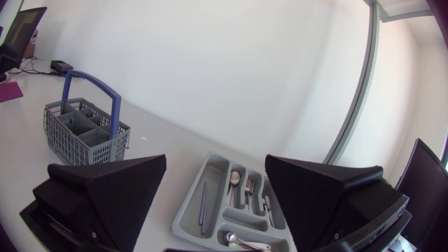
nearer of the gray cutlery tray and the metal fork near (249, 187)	the gray cutlery tray
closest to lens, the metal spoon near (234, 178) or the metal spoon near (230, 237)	the metal spoon near (230, 237)
